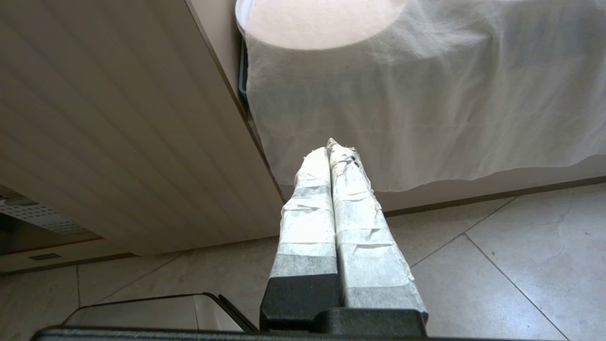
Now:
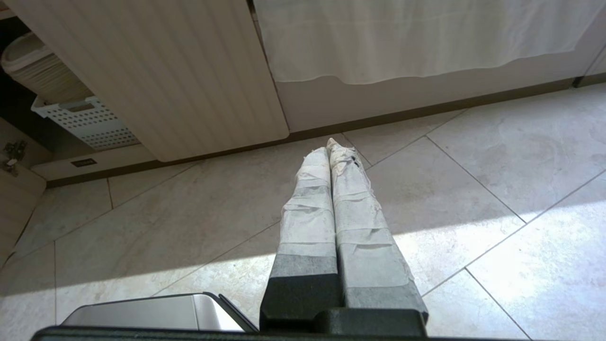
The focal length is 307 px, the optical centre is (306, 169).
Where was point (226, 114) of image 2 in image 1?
[216, 216]
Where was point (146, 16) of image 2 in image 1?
[97, 132]
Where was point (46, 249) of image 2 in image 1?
out of view
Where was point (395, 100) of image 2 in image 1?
[429, 195]
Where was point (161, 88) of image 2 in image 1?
[129, 197]
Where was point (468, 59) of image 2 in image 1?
[531, 159]
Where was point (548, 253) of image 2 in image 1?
out of view
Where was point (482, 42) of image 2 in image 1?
[552, 141]
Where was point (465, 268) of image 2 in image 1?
out of view
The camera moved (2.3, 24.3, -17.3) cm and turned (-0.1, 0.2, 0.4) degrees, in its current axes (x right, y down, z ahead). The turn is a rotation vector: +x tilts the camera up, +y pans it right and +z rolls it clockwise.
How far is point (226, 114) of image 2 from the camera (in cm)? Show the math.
Match in image 1: (216, 216)
Lens distortion: small
Without the rotation = (216, 216) rotated by (0.1, -0.2, -0.4) degrees = (215, 216)
Parallax in y = 216 − 114 = 102 px
Pixels from centre = 216 − 169 = 47 px
Depth = (focal length × move down − pixels from centre × move ahead) / parallax = (307 × 24.3 − 47 × (-17.3)) / 102 = (7460.1 − (-813.1)) / 102 = 8273.2 / 102 = 81.1 cm
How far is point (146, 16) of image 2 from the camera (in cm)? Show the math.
Match in image 1: (97, 132)
Lens distortion: small
Without the rotation = (97, 132) rotated by (0.1, -0.2, -0.4) degrees = (95, 133)
Parallax in y = 133 − 16 = 117 px
Pixels from centre = 133 − 169 = -36 px
Depth = (focal length × move down − pixels from centre × move ahead) / parallax = (307 × 24.3 − (-36) × (-17.3)) / 117 = (7460.1 − 622.8) / 117 = 6837.3 / 117 = 58.4 cm
